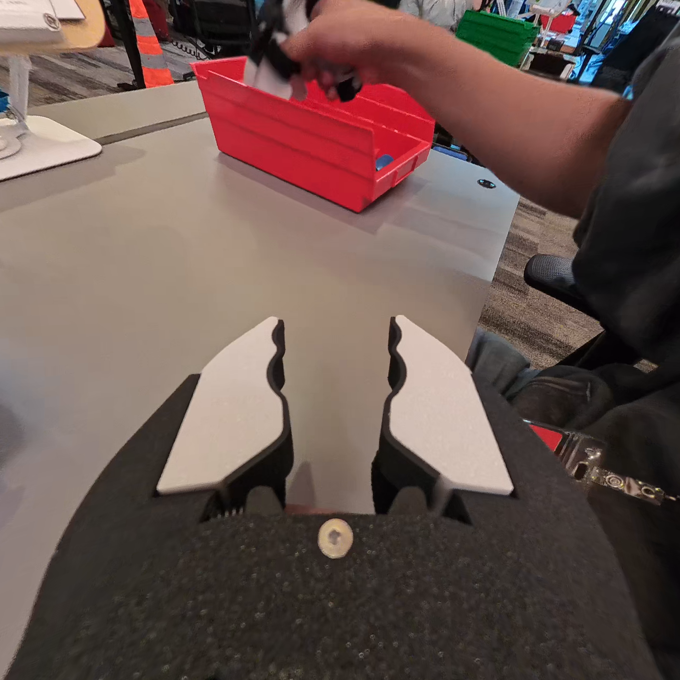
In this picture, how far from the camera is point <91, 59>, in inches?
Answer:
About 107.5 in.
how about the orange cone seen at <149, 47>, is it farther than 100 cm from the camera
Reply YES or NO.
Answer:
YES
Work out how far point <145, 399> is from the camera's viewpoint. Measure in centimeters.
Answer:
The depth is 20.8 cm.
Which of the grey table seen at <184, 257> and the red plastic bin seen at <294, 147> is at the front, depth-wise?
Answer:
It's the grey table.
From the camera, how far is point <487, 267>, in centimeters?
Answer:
Around 36.7 cm.
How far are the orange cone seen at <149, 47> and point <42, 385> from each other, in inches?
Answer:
That's roughly 81.2 in.
